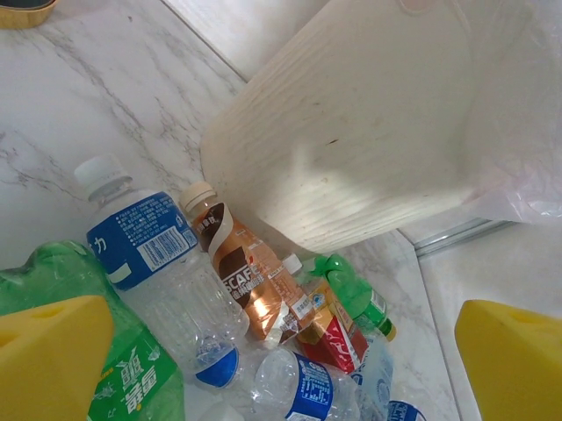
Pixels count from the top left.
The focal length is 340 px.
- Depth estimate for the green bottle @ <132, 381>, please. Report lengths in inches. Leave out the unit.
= 7
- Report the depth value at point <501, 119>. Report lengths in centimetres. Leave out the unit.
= 24
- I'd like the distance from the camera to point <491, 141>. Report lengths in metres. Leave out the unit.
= 0.25
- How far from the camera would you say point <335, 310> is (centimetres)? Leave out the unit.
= 35
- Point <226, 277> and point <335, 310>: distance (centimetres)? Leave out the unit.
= 13
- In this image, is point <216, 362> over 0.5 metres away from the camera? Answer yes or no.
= no
